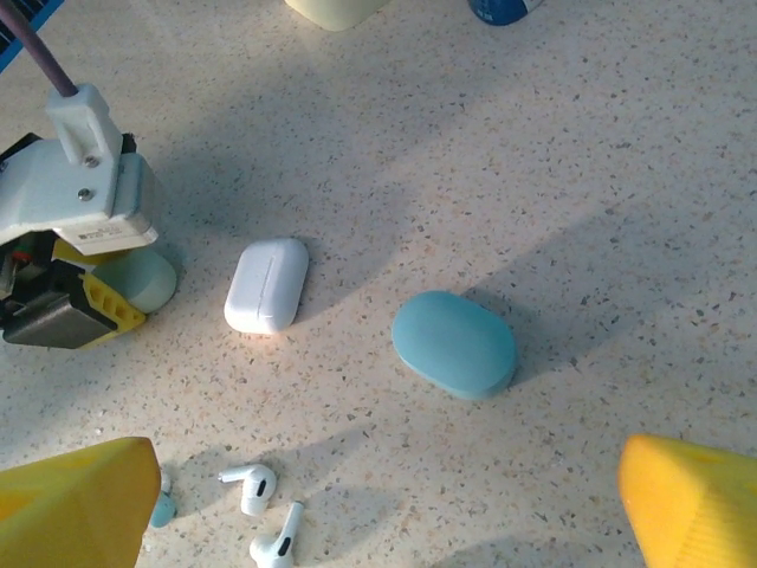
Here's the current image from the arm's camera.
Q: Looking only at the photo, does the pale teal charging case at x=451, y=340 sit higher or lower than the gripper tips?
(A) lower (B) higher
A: (B)
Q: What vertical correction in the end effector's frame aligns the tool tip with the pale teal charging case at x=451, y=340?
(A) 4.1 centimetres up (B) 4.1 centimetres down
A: (B)
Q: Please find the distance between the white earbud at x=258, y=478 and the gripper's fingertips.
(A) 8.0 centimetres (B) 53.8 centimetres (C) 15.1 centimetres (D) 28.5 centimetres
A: (C)
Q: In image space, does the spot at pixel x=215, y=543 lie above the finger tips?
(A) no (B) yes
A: (A)
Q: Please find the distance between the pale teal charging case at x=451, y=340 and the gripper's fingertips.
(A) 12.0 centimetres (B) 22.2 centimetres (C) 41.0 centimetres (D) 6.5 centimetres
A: (A)
